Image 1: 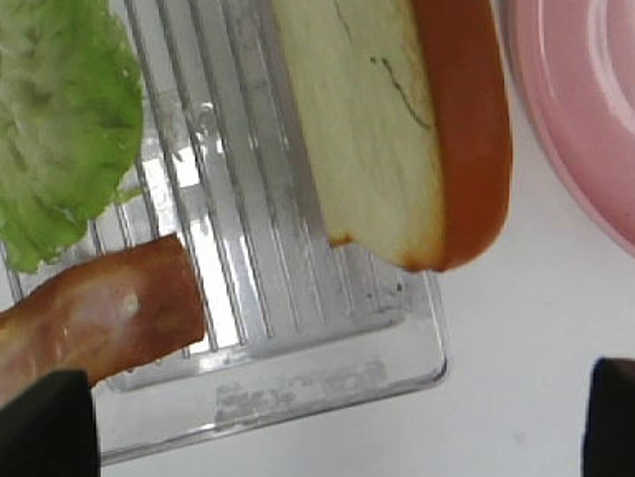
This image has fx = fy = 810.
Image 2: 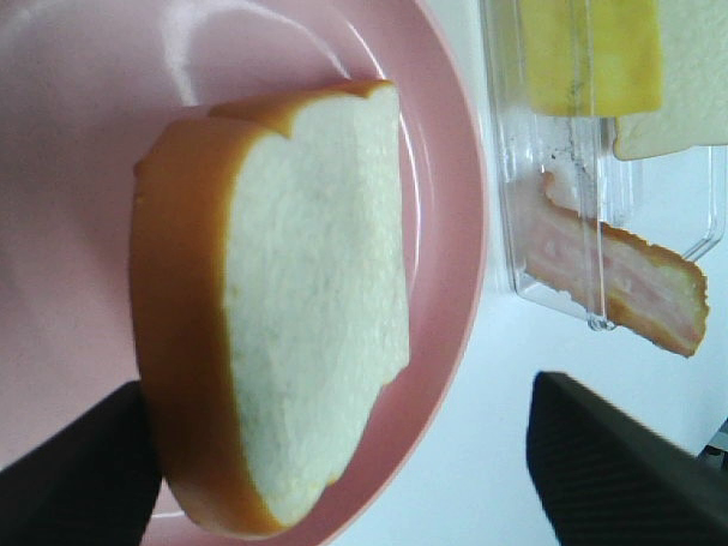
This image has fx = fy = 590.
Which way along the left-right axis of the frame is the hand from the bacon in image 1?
right
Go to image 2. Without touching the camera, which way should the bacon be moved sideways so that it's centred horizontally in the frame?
left
